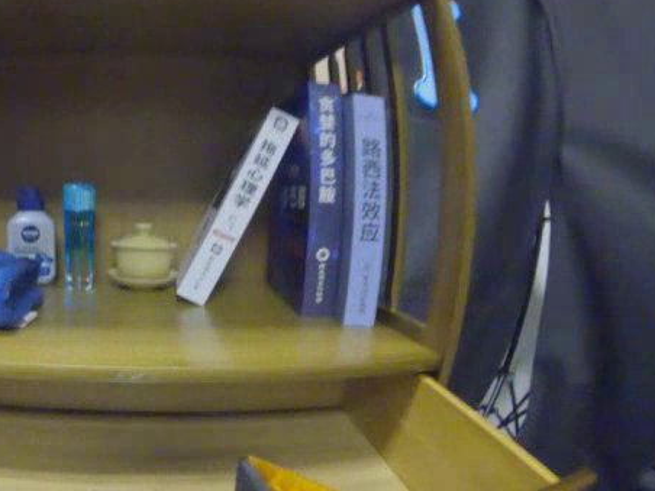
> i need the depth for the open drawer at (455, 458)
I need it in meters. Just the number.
0.328
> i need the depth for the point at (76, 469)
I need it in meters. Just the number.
0.301
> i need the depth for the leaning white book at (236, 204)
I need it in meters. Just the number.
0.491
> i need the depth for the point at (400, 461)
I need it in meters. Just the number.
0.385
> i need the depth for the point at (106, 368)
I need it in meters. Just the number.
0.284
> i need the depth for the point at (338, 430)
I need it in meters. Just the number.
0.453
